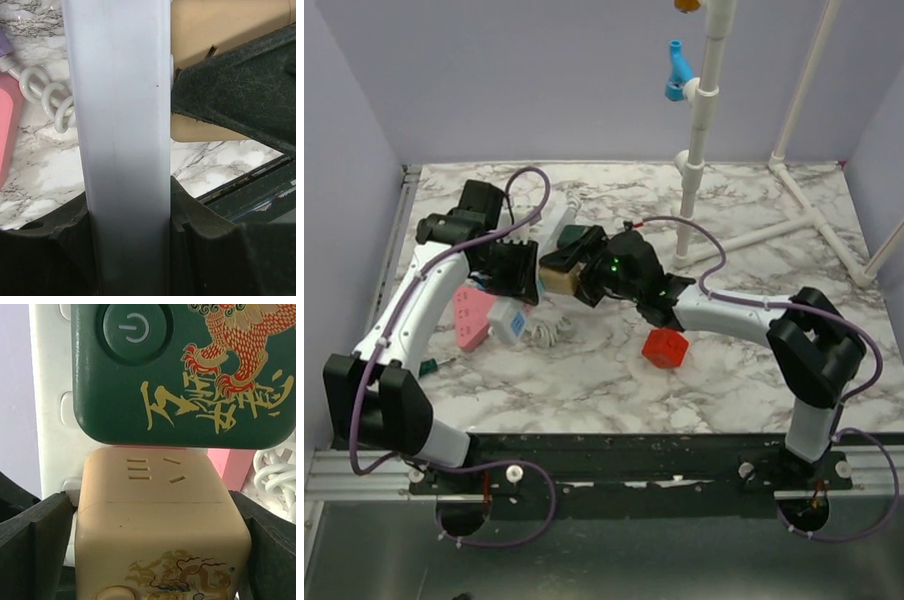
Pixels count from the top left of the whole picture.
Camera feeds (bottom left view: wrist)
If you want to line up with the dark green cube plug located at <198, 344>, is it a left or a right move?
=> Right
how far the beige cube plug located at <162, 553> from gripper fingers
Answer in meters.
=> Roughly 0.056 m
